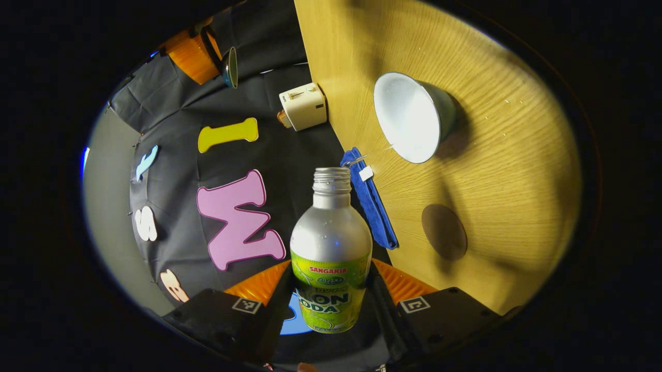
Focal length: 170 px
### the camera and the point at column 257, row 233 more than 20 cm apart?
Yep.

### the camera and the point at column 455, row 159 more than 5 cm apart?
Yep.

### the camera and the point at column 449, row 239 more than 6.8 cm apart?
Yep.

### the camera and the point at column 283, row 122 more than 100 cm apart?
Nope.

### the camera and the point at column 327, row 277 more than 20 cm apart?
Nope.

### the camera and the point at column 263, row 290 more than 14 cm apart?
Nope.

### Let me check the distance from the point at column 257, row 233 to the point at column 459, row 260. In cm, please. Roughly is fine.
41 cm.

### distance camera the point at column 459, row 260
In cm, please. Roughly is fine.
13 cm.

